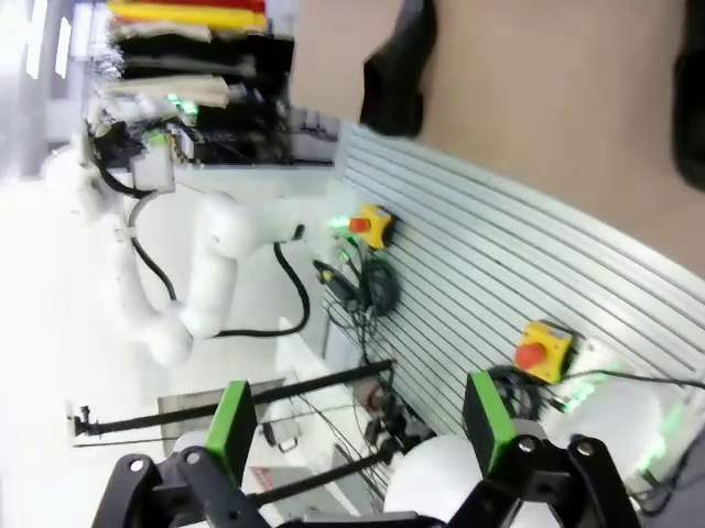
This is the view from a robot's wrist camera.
So how far away from us is the surface at (477, 118) in this picture? No need to be exact. Write numbers in words.
=> five hundred thirty-two millimetres
So how far away from us is the surface at (466, 26) in this picture? No need to be exact. Write numbers in words.
=> five hundred eight millimetres
So how far away from us is the surface at (570, 56) in this picture? No need to be exact. Write numbers in words.
=> three hundred eighty-eight millimetres
